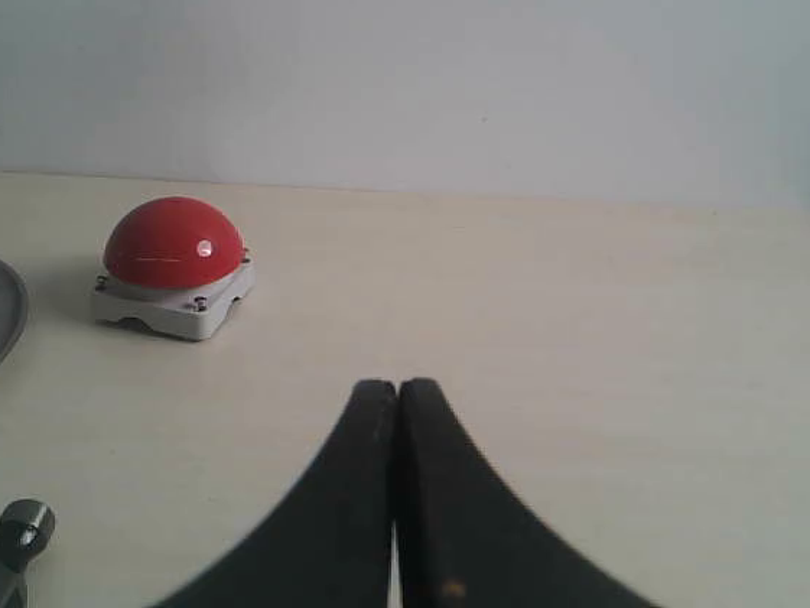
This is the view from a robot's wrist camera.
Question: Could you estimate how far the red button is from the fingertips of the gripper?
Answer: 36.7 centimetres

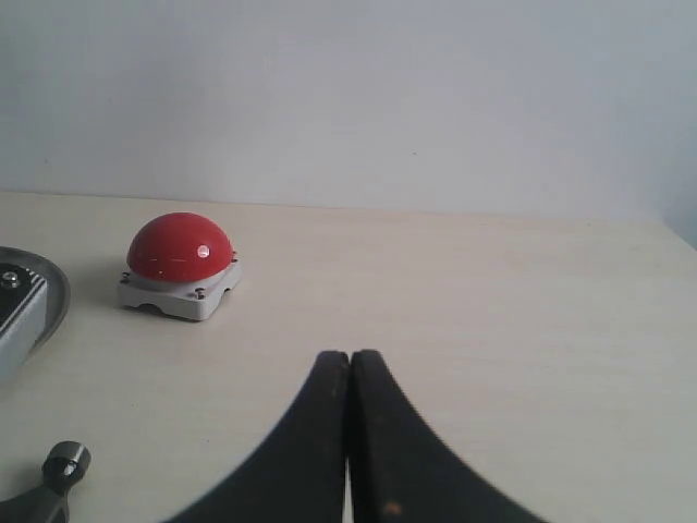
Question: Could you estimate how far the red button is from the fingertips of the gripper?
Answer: 36.7 centimetres

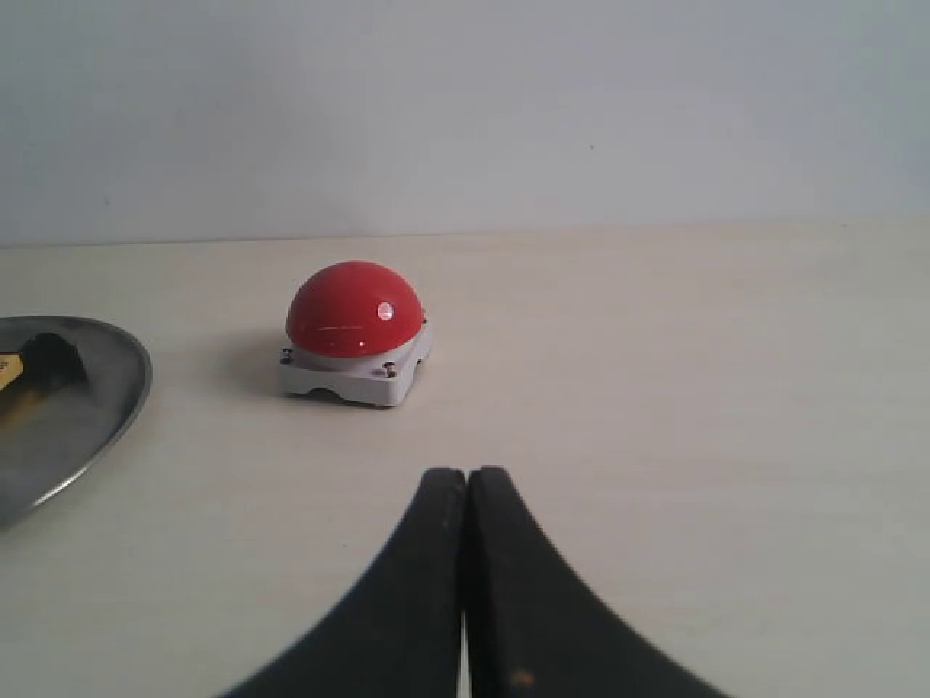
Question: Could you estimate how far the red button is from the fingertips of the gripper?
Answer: 33.4 centimetres

